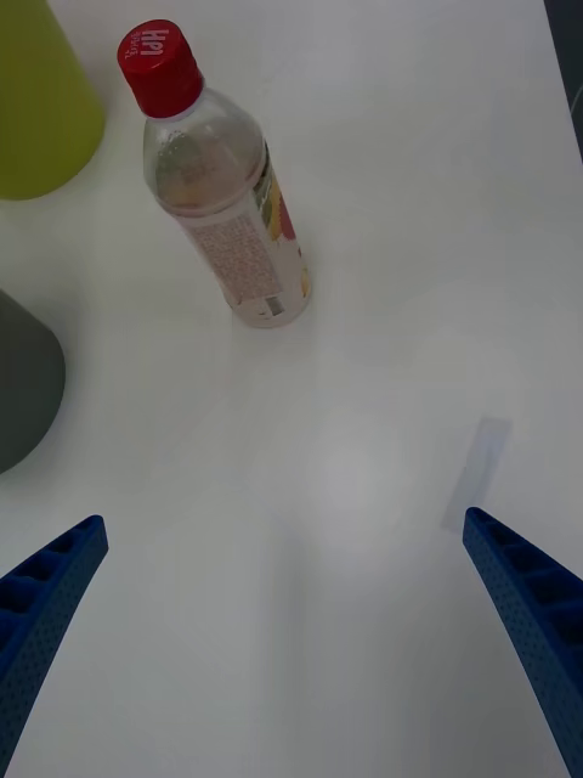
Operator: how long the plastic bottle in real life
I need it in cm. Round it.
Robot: 20
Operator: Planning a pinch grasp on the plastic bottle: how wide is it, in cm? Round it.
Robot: 6
